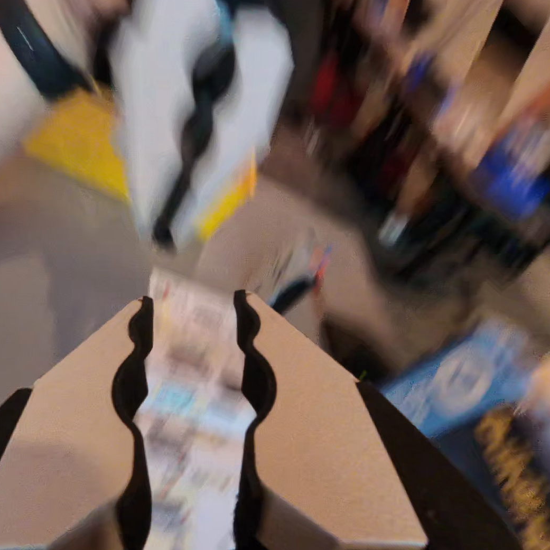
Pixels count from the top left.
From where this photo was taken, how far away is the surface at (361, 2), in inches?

From the viewpoint of this photo, the surface at (361, 2) is 138.6 inches away.

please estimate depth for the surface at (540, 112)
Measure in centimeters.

Measured from the camera, the surface at (540, 112) is 336.2 centimeters away.

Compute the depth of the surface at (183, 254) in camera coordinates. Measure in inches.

The surface at (183, 254) appears at a camera distance of 21.8 inches.

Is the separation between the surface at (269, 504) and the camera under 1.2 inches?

Nope

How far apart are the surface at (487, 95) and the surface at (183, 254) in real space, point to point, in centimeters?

The estimated distance from the surface at (183, 254) to the surface at (487, 95) is 237.2 centimeters.

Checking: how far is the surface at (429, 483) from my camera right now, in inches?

From where the picture was taken, the surface at (429, 483) is about 2.9 inches away.

